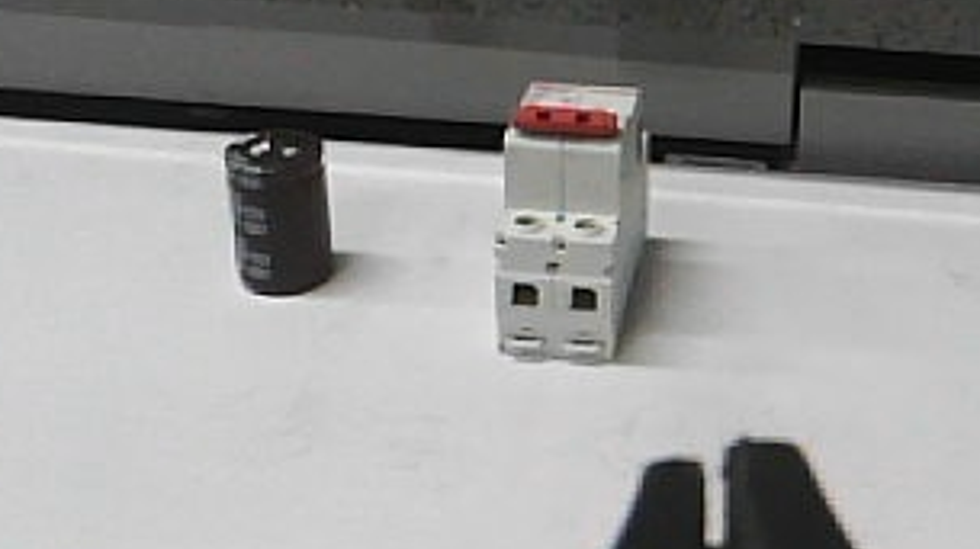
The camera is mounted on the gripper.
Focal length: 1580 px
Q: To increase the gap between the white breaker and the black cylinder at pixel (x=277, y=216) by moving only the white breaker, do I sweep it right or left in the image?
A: right
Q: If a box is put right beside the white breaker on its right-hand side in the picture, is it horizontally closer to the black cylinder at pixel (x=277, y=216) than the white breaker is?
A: no
